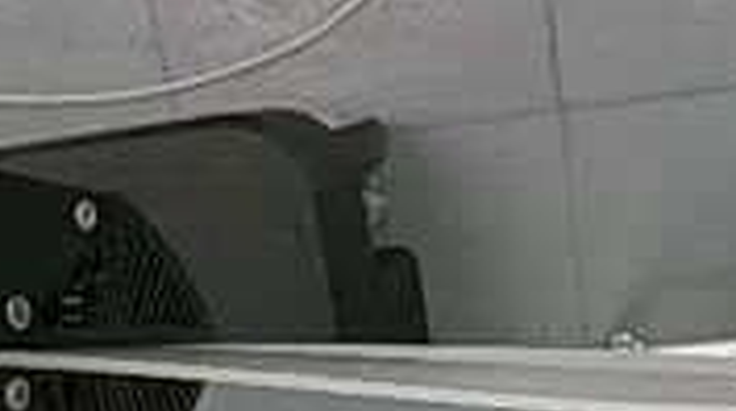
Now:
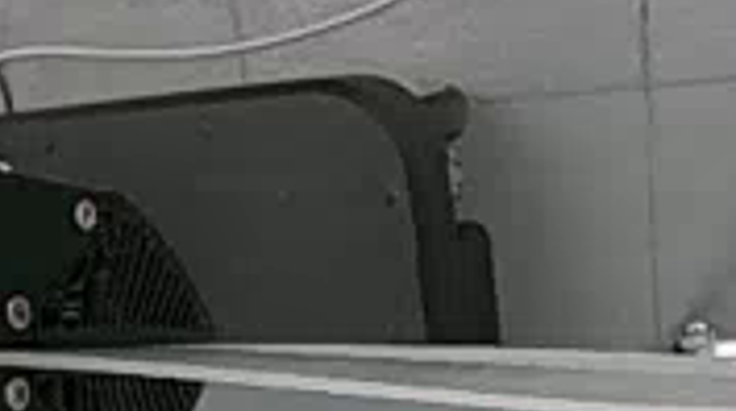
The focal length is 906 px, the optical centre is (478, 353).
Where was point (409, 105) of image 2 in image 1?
[327, 136]
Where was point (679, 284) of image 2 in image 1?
[605, 298]
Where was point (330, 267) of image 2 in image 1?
[248, 293]
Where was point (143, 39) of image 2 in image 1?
[74, 83]
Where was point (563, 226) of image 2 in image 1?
[489, 246]
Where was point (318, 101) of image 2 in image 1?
[227, 135]
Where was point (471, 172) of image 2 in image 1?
[395, 198]
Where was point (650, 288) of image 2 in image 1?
[578, 303]
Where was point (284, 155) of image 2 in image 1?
[199, 188]
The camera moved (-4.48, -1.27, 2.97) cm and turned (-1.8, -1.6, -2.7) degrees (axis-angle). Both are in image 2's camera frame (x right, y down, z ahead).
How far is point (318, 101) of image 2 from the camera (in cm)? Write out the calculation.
In image 1: (227, 135)
Lens distortion: small
With the camera's turn undone = (227, 135) rotated by (1.8, 1.6, 2.7) degrees = (263, 95)
Parallax in x = 263 − 318 = -55 px
Pixels from centre = 263 − 478 = -215 px
Depth = (focal length × move right − pixels from centre × move ahead) ÷ parallax = (906 × (-4.48) − (-215) × 2.97) ÷ (-55) = (-4058.88 − (-638.55)) ÷ (-55) = -3420.33 ÷ (-55) = 62.2 cm
